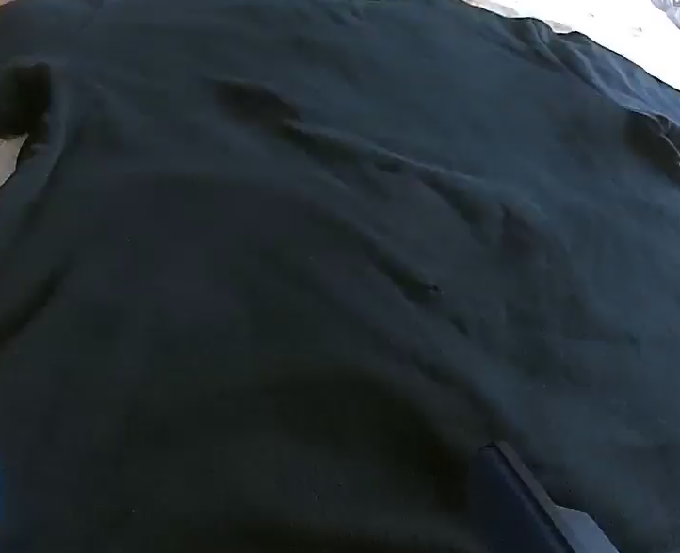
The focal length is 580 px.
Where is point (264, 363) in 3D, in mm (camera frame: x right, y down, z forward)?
(-26, 30, 197)

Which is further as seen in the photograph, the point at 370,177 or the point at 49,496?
the point at 370,177

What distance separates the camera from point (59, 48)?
0.296 m

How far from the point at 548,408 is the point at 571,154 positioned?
18.5 cm

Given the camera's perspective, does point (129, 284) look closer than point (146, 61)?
Yes

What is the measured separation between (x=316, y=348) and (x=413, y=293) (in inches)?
1.97

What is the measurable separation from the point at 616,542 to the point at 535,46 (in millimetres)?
372

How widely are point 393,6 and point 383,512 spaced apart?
0.377 m

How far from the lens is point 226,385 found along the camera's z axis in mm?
189

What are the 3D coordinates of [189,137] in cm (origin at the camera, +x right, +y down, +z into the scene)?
(-7.1, -6.8, 27.0)

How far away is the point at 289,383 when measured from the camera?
196mm

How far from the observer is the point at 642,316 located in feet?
0.851

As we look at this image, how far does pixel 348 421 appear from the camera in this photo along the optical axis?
0.193m

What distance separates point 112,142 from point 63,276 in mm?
85

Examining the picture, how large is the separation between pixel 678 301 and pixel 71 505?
11.54 inches

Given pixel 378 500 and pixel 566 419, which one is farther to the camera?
pixel 566 419

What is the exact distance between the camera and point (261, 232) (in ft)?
0.758

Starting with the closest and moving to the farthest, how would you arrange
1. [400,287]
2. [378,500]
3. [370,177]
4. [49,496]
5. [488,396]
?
[49,496] < [378,500] < [488,396] < [400,287] < [370,177]

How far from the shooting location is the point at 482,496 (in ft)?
0.353

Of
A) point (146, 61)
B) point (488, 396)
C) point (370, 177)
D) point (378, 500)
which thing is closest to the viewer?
point (378, 500)

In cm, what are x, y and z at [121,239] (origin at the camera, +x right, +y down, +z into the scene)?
(-8.3, -1.5, 21.2)

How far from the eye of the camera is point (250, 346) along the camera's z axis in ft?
0.655

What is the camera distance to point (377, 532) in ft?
0.576
